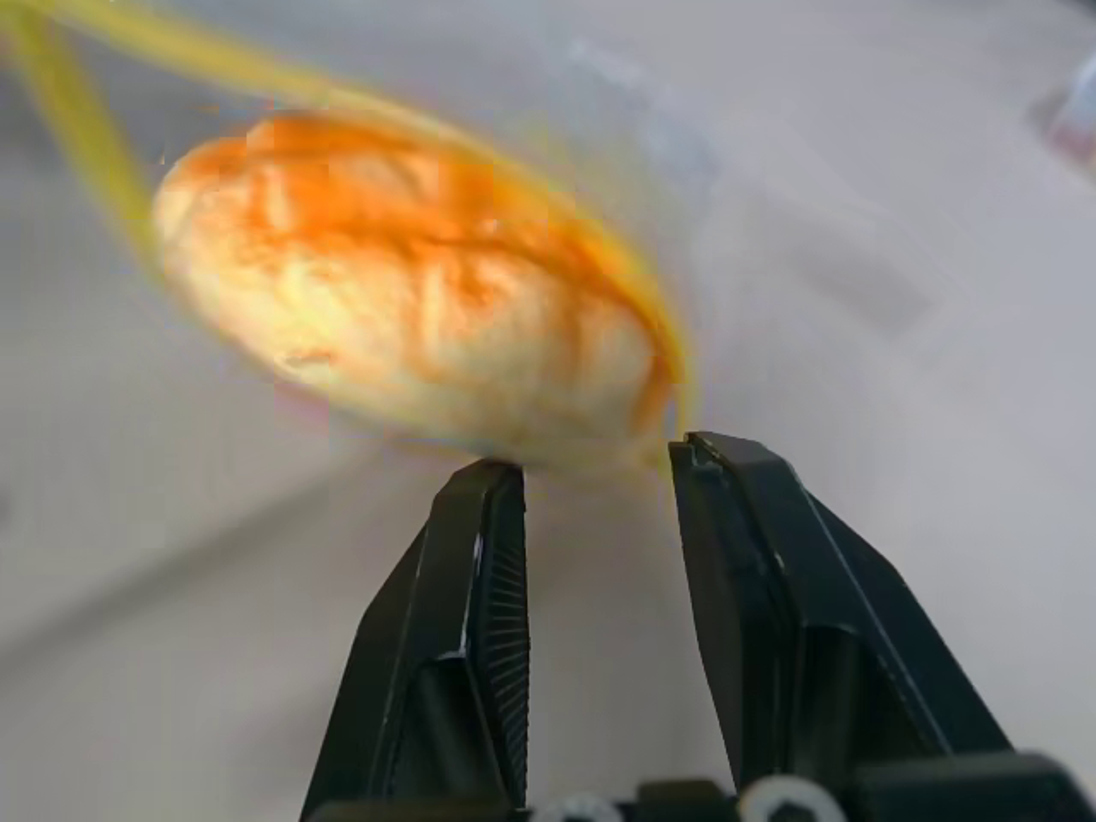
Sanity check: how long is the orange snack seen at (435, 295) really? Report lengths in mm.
69 millimeters.
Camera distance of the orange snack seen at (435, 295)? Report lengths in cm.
7.7 centimeters.
